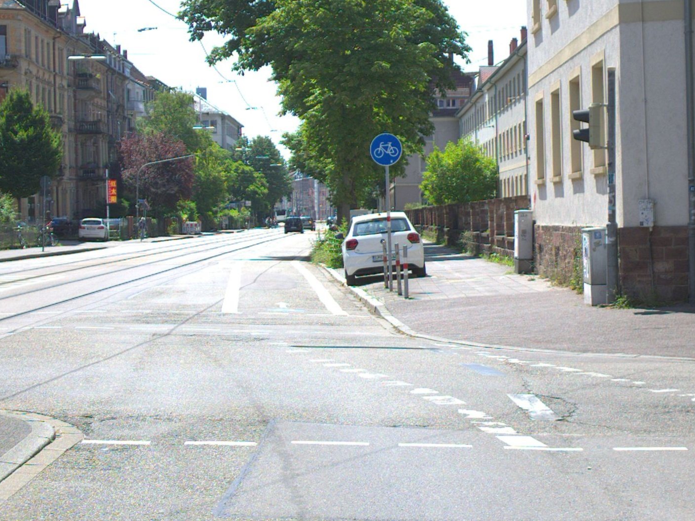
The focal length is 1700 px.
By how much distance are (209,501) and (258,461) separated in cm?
143

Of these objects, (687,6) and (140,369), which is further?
(687,6)

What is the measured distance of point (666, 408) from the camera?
13253mm

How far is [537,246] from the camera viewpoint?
113ft

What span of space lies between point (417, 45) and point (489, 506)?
141 ft

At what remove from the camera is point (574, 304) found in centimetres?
2487

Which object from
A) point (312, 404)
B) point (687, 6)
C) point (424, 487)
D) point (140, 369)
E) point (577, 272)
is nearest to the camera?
point (424, 487)

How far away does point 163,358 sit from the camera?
17966mm

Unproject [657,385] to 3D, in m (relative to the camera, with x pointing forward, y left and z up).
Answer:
(15.02, -2.74, -1.10)

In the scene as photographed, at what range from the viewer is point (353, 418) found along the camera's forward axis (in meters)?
12.8

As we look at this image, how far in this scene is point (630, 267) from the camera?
76.6ft

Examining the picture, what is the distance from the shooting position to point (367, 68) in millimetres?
50890

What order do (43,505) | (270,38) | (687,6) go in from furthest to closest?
(270,38) > (687,6) > (43,505)

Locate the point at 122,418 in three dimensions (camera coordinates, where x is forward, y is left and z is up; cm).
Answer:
(1240, 164, -115)

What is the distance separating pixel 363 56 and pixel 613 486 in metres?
42.8

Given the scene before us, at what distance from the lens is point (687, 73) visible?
22963 mm

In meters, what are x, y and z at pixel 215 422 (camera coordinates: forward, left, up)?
(12.23, 0.95, -1.16)

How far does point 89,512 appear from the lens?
883 centimetres

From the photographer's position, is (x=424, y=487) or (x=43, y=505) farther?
(x=424, y=487)

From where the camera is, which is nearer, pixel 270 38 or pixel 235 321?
pixel 235 321

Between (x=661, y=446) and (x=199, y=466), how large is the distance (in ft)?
10.6

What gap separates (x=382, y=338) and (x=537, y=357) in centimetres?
334

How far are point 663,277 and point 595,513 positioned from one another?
14513 mm
